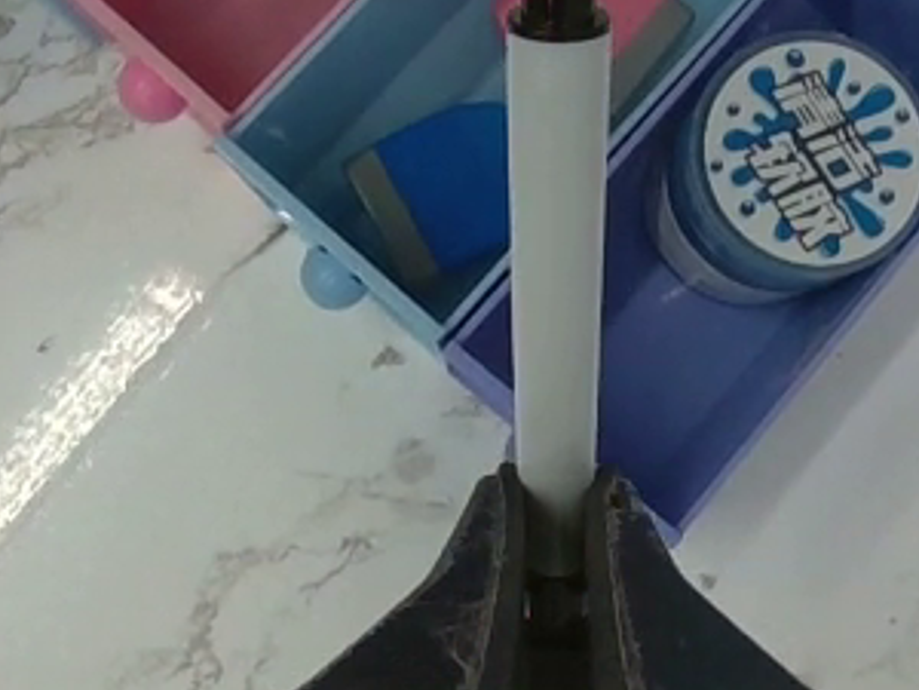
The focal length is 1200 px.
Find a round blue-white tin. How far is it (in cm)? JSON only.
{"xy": [797, 170], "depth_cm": 30.4}
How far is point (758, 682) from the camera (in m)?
0.09
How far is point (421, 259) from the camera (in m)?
0.34
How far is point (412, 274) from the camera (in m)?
0.34
